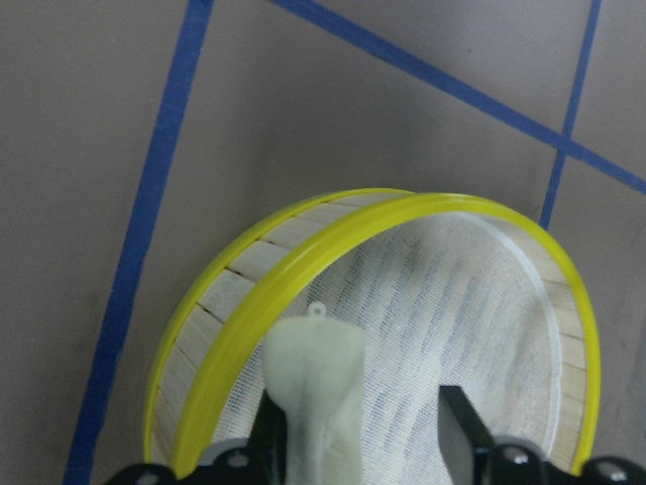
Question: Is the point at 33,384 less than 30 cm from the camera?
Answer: Yes

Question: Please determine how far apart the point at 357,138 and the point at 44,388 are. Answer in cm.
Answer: Somewhere around 17.3 cm.

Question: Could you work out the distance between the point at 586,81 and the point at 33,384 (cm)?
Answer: Roughly 35.7 cm.

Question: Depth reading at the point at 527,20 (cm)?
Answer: That's 28.1 cm.

